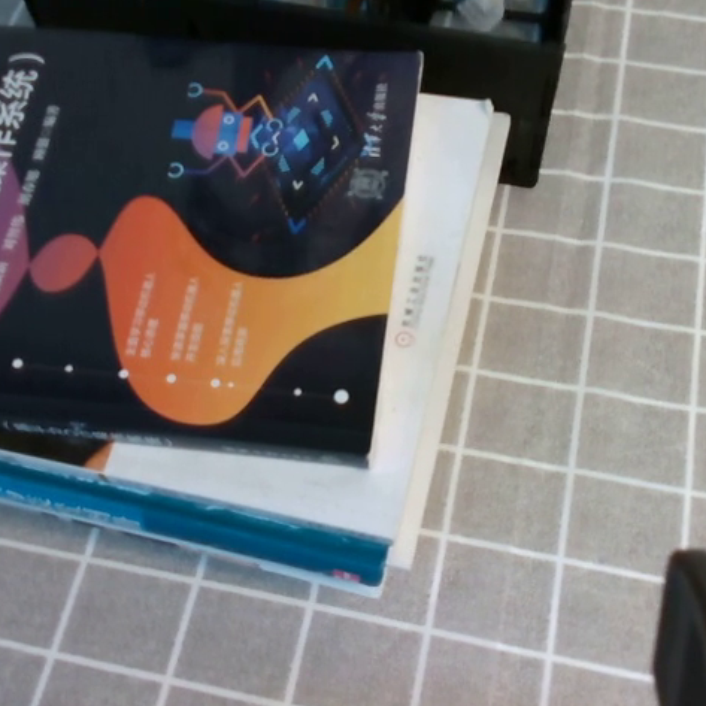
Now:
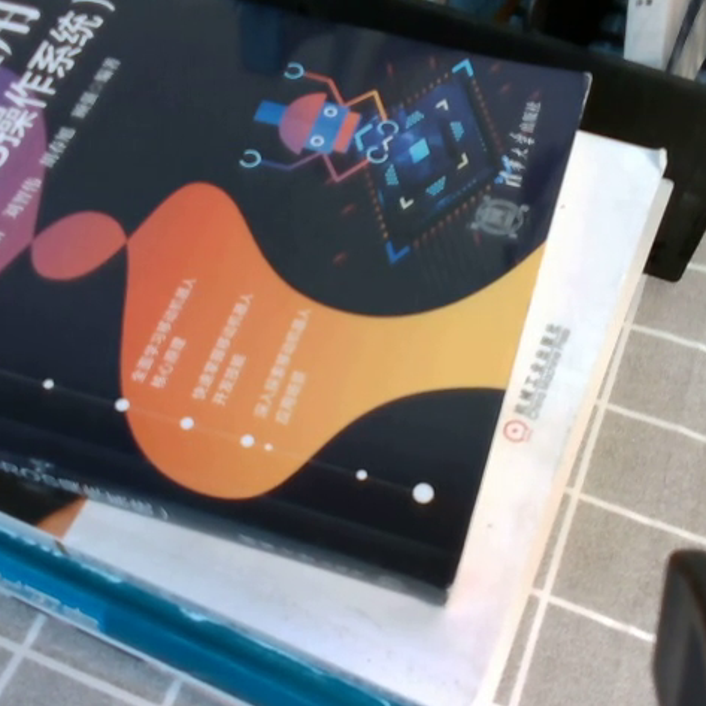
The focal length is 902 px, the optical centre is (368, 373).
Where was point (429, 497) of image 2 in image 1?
[345, 398]
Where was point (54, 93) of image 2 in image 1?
[15, 143]
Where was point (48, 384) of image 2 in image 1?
[69, 368]
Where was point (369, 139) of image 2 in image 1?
[262, 137]
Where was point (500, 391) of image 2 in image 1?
[383, 316]
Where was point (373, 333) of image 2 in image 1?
[290, 290]
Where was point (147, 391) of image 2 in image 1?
[138, 361]
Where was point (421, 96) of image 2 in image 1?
[295, 93]
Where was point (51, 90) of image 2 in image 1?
[12, 141]
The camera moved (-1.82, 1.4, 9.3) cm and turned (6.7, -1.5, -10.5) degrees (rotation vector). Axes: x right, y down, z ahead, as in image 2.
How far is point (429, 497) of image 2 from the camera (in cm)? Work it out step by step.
In image 1: (345, 398)
Lens distortion: small
Corrected for the turn = (345, 398) rotated by (-6.7, 1.5, 10.5) degrees = (354, 501)
Parallax in x = 354 − 429 = -75 px
Pixels from centre = 354 − 368 = -14 px
Depth = (focal length × move right − pixels from centre × move ahead) ÷ parallax = (902 × (-1.82) − (-14) × 9.3) ÷ (-75) = (-1641.64 − (-130.2)) ÷ (-75) = -1511.44 ÷ (-75) = 20.2 cm
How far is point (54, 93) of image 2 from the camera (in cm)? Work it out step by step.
In image 1: (15, 143)
Lens distortion: small
Corrected for the turn = (15, 143) rotated by (-6.7, 1.5, 10.5) degrees = (87, 198)
Parallax in y = 198 − 93 = 105 px
Pixels from centre = 198 − 373 = -175 px
Depth = (focal length × move down − pixels from centre × move ahead) ÷ parallax = (902 × 1.4 − (-175) × 9.3) ÷ 105 = (1262.8 − (-1627.5)) ÷ 105 = 2890.3 ÷ 105 = 27.5 cm
